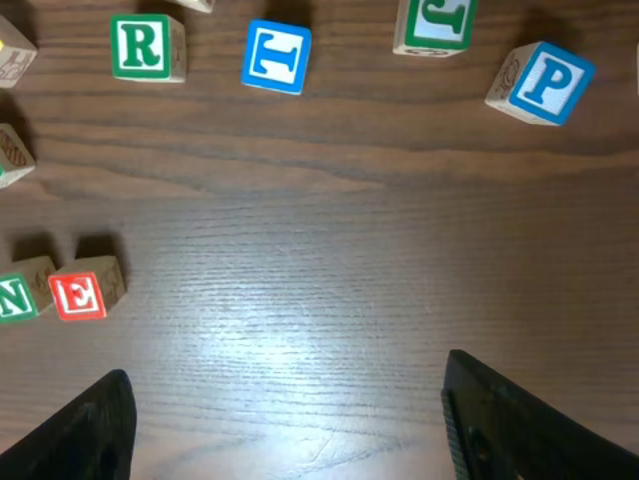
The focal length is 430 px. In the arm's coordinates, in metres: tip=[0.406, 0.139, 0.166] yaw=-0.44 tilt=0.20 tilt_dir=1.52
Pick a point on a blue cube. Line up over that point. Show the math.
Blue cube: at (277, 40)
Where the gripper would land: (299, 227)
Gap right in the picture ≈ -0.011 m
Gap up in the picture ≈ 0.099 m
Picture right, in the arm's axes = (cos(yaw), sin(yaw)) = (cos(-0.44), sin(-0.44)) = (0.905, -0.426)
Picture up, in the arm's axes = (-sin(yaw), cos(yaw)) = (0.426, 0.905)
Move = gap right × picture right + gap up × picture up = -0.011 × (0.905, -0.426) + 0.099 × (0.426, 0.905) = (0.032, 0.094) m
Target = tip + move = (0.406, 0.139) + (0.032, 0.094) = (0.438, 0.233) m
Length of the move = √(0.032² + 0.094²) = 0.099 m
Lined up already (within 0.02 m)? 0.099 ≥ 0.02, so no
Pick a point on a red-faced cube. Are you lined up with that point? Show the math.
Red-faced cube: at (88, 287)
Where the gripper would land: (299, 227)
Gap right in the picture ≈ -0.122 m
Gap up in the picture ≈ -0.033 m
Picture right, in the arm's axes = (cos(yaw), sin(yaw)) = (cos(-0.44), sin(-0.44)) = (0.905, -0.426)
Picture up, in the arm's axes = (-sin(yaw), cos(yaw)) = (0.426, 0.905)
Move = gap right × picture right + gap up × picture up = -0.122 × (0.905, -0.426) + (-0.033) × (0.426, 0.905) = (-0.124, 0.022) m
Target = tip + move = (0.406, 0.139) + (-0.124, 0.022) = (0.282, 0.161) m
Length of the move = √((-0.124)² + 0.022²) = 0.126 m
Lined up (within 0.02 m)? 0.126 ≥ 0.02, so no
